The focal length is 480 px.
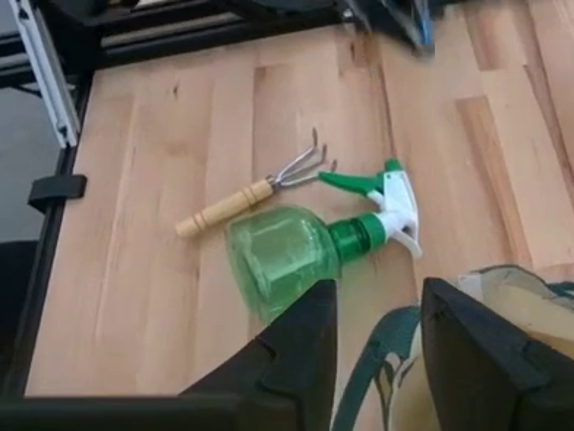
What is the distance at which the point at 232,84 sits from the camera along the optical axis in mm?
525

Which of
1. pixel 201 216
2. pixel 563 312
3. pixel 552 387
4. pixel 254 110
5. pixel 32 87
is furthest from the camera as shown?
pixel 32 87

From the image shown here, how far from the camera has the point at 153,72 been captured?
0.565 m

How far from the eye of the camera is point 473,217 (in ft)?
1.260

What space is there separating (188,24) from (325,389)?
1.862 feet

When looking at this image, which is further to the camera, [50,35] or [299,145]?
[50,35]

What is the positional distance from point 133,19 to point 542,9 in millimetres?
460

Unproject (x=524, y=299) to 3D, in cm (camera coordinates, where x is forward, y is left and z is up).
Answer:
(22.6, -11.9, -4.2)

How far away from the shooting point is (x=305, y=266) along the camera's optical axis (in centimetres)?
33.6

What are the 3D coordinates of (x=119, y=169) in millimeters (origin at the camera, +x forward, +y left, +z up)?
(510, 171, 48)

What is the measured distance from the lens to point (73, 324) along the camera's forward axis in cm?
44.0

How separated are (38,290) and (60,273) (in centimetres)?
2.4

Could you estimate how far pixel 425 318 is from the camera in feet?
0.328

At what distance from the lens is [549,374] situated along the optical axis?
2.38 inches

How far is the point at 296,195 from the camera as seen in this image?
0.439 m

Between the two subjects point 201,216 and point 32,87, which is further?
point 32,87

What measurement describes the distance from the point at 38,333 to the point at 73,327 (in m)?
0.034

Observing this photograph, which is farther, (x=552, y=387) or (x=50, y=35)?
(x=50, y=35)

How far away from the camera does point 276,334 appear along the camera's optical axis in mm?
75

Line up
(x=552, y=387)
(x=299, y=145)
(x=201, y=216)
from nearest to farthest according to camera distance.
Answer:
(x=552, y=387)
(x=201, y=216)
(x=299, y=145)

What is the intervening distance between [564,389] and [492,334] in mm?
17

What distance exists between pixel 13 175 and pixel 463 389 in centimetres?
185.6

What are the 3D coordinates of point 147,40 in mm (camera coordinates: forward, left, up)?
(571, 160, 204)
